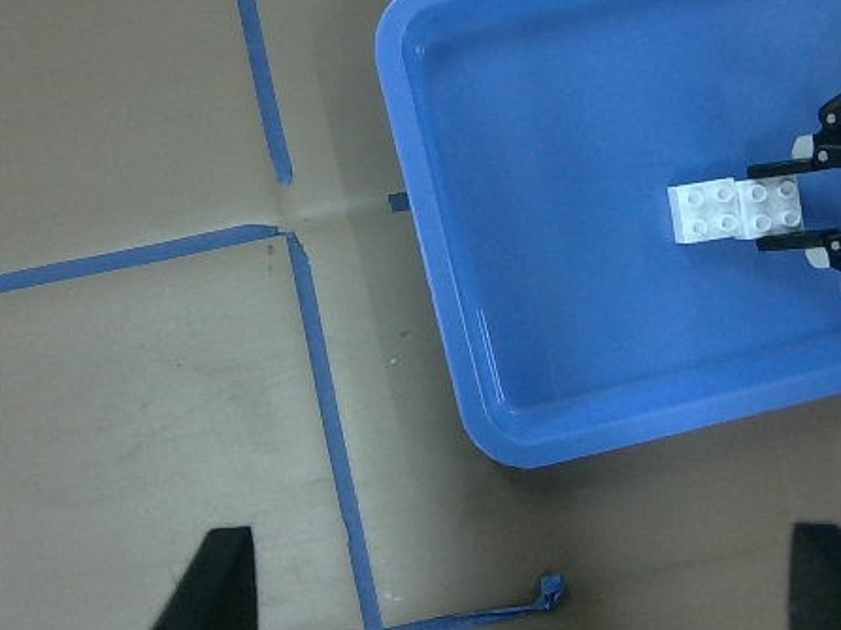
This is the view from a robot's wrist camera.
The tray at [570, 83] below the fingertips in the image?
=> no
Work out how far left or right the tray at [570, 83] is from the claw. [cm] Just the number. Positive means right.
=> 5.0
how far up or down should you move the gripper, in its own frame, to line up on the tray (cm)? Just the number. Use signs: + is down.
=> -9.9
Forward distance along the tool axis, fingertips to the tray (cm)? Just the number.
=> 34.7
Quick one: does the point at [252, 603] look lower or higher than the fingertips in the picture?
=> lower
